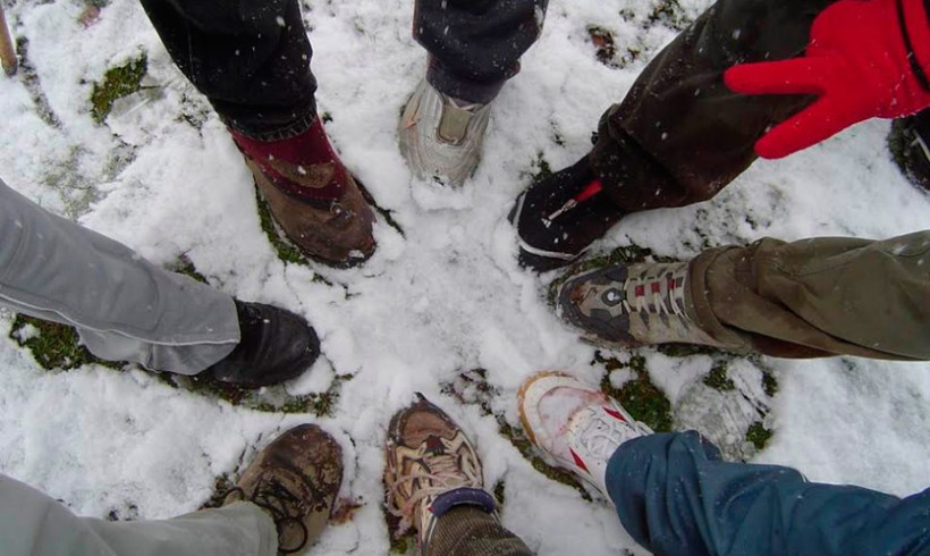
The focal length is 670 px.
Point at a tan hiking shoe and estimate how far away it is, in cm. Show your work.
Location: (430, 469)
Endpoints: (417, 394), (428, 544)
Apparent size = √((428 − 417)² + (544 − 394)²) = 150 px
Real size ≈ 17.9 cm
Distance from the camera = focal length × real size / apparent size = 670 × 17.9 / 150 = 80.0 cm
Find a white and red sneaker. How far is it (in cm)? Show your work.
Location: (575, 424)
Endpoints: (522, 385), (613, 454)
Apparent size = √((613 − 522)² + (454 − 385)²) = 114 px
Real size ≈ 13.9 cm
Distance from the camera = focal length × real size / apparent size = 670 × 13.9 / 114 = 81.7 cm
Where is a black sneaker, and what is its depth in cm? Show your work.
Location: (561, 217)
Endpoints: (520, 260), (598, 180)
Apparent size = √((598 − 520)² + (260 − 180)²) = 112 px
Real size ≈ 13.8 cm
Distance from the camera = focal length × real size / apparent size = 670 × 13.8 / 112 = 82.6 cm
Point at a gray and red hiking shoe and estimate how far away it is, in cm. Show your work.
Location: (633, 305)
Endpoints: (558, 297), (720, 344)
Apparent size = √((720 − 558)² + (344 − 297)²) = 169 px
Real size ≈ 20.6 cm
Distance from the camera = focal length × real size / apparent size = 670 × 20.6 / 169 = 81.7 cm
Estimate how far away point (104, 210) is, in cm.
84.0
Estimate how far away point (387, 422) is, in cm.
83.4
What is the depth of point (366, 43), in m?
0.911
